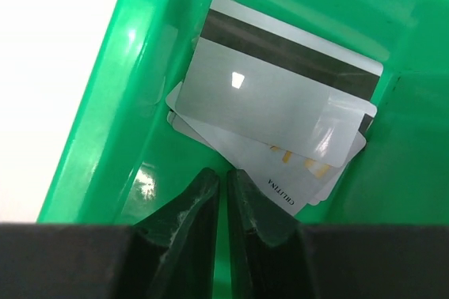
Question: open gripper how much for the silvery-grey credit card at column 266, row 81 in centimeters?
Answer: 5 cm

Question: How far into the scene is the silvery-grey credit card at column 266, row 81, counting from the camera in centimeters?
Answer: 14 cm

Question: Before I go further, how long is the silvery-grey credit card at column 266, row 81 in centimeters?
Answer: 9 cm

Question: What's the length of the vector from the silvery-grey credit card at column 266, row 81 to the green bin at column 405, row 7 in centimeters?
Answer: 6 cm

